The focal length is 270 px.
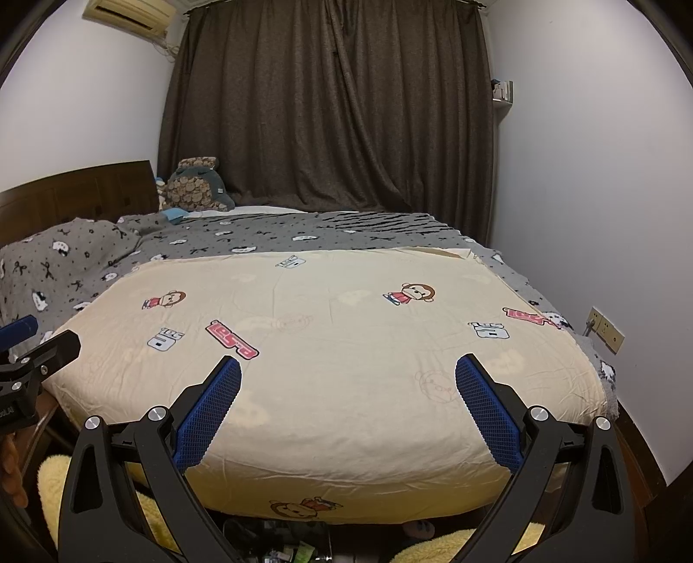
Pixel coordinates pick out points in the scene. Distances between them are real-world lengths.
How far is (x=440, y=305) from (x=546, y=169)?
1415 millimetres

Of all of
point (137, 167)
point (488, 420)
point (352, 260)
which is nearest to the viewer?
point (488, 420)

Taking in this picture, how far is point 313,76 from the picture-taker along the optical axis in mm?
1386

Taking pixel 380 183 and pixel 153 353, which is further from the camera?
pixel 380 183

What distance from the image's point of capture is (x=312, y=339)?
428 millimetres

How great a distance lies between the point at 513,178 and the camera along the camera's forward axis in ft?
4.997

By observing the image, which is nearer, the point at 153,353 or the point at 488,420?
the point at 488,420

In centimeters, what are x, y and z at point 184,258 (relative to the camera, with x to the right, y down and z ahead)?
(-55.6, -9.1, 80.0)

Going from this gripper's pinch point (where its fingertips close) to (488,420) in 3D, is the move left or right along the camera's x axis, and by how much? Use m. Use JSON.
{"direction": "right", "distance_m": 0.050}

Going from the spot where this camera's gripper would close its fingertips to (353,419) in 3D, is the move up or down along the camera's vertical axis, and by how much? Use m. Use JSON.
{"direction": "down", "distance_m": 0.122}

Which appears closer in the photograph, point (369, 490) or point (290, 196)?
point (369, 490)

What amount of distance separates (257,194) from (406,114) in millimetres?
1209

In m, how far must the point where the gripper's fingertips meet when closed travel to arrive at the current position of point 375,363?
0.261

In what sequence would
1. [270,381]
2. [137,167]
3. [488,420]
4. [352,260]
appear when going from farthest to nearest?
[137,167] > [352,260] > [270,381] > [488,420]

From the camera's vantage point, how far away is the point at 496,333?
416mm

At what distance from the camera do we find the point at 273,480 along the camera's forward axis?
25.4 cm

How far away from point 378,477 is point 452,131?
1.973 meters

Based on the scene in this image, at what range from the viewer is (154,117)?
4.378 ft

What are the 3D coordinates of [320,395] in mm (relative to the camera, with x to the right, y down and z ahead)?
(-32, 141, 318)

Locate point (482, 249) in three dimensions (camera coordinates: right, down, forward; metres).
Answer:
(0.486, -0.126, 0.854)

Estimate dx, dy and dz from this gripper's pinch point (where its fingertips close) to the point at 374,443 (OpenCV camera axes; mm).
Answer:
(31, 142, 131)

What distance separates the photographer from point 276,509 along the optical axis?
0.293 m

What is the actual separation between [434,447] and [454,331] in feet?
0.755

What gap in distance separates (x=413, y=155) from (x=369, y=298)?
1.514 m

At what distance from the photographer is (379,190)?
5.545 feet

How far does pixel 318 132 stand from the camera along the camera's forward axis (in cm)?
155.0

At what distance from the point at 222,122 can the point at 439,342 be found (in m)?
2.010
